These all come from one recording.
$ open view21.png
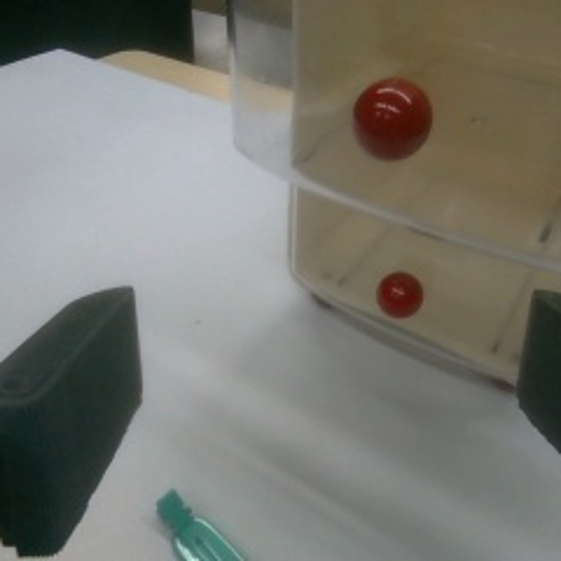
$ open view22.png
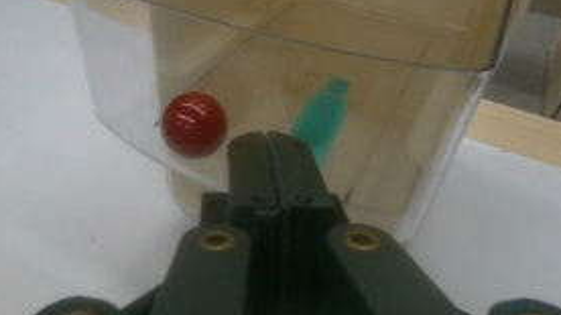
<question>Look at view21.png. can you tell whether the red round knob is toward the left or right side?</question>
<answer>right</answer>
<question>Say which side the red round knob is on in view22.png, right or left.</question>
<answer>left</answer>
